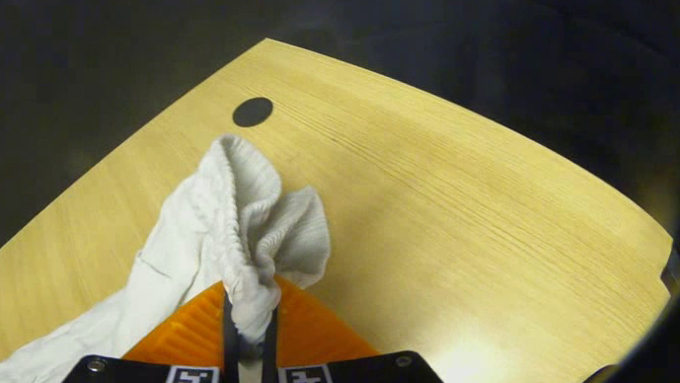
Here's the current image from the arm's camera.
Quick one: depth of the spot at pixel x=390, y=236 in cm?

27.5

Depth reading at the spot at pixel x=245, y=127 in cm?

38.2

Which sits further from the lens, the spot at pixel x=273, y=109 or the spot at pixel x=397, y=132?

spot at pixel x=273, y=109

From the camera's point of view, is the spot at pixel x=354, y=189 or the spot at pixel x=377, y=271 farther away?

spot at pixel x=354, y=189

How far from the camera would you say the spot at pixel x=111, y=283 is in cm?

26.5

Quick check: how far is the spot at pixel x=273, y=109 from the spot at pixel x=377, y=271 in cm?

27.0

